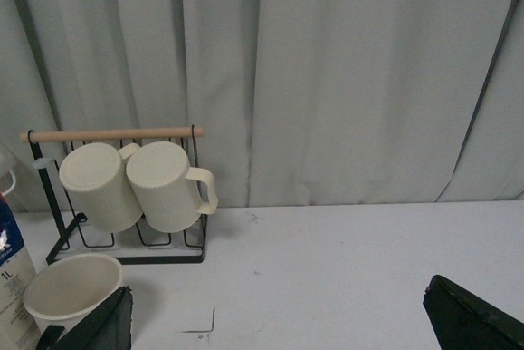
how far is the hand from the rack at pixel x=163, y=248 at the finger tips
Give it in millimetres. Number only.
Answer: 449
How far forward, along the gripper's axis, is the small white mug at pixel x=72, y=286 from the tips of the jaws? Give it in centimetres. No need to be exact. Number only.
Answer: 23
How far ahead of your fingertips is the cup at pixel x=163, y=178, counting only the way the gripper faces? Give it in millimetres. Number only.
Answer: 300
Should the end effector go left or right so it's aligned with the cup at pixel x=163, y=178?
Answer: left
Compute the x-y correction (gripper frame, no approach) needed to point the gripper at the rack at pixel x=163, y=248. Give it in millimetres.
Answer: 115 left and 250 down
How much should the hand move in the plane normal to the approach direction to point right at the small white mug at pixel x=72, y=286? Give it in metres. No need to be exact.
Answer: 0.19 left and 0.21 down
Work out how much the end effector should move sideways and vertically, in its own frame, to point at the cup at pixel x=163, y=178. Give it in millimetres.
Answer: 91 left and 109 down
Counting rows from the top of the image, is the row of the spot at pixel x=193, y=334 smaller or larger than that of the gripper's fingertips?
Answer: larger
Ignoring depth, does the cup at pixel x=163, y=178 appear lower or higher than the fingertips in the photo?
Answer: higher
